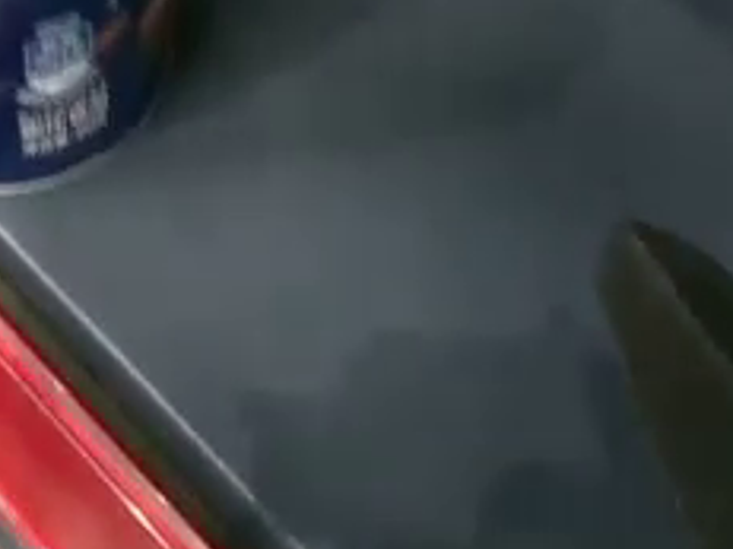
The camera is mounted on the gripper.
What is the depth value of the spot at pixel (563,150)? 219 mm
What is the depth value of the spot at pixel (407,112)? 213 mm
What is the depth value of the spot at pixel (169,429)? 177 mm
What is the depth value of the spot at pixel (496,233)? 209 mm
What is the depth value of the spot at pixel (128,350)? 180 mm
